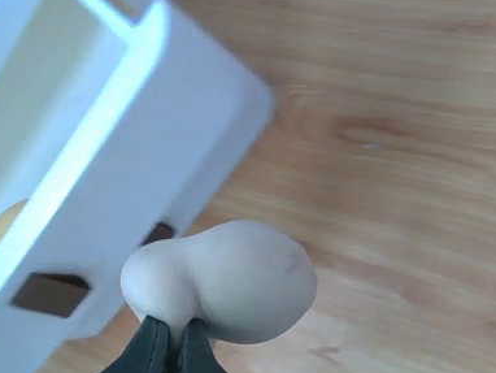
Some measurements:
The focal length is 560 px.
<question>In terms of width, is the beige sponge larger than 1.3 centimetres?</question>
<answer>yes</answer>
<question>Which horizontal direction must the brown knob itself travel to be centred in the picture?</question>
<answer>right</answer>
<question>Which way across the photo must the brown knob be dragged so that it reaches the beige sponge? Answer right or left.</question>
<answer>right</answer>
<question>compared to the beige sponge, is the brown knob farther from or closer to the camera?</question>
<answer>farther</answer>
